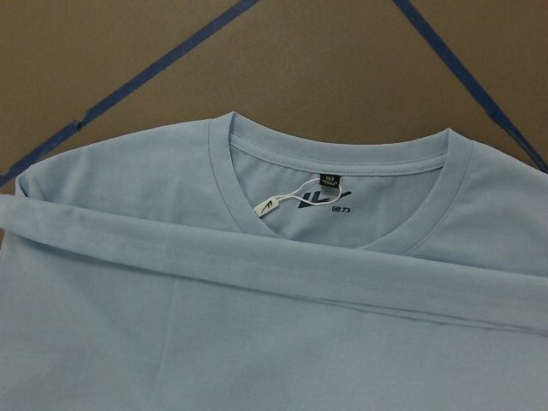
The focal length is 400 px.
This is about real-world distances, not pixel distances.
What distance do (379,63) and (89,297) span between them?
28.8cm

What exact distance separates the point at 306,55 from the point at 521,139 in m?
0.172

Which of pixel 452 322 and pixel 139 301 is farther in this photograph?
pixel 139 301

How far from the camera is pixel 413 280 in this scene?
282 millimetres

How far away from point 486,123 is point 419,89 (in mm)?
55

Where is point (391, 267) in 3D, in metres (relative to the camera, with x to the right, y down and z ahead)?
(0.084, 0.046, 0.285)

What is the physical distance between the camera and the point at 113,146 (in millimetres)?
318

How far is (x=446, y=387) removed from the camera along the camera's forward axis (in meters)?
0.272

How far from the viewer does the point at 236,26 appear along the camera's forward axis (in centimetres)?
32.3

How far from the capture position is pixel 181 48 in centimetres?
32.6

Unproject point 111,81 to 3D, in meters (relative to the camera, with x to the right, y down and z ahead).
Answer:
(-0.135, -0.101, 0.327)

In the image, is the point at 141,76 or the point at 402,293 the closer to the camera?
the point at 402,293

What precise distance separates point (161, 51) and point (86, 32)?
2.73 inches

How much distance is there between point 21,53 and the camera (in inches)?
13.32

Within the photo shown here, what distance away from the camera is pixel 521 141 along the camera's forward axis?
0.288 m

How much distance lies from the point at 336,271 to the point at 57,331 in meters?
0.219

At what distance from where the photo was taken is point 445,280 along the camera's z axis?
10.95 inches

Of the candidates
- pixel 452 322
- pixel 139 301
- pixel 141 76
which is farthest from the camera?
pixel 141 76

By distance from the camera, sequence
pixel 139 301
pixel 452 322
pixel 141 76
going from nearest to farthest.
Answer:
1. pixel 452 322
2. pixel 139 301
3. pixel 141 76

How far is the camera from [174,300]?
298mm

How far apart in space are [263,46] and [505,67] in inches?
7.28

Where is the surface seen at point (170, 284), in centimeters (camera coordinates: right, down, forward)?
(-7.9, 6.1, 30.0)

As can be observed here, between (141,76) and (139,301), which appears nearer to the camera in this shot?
(139,301)
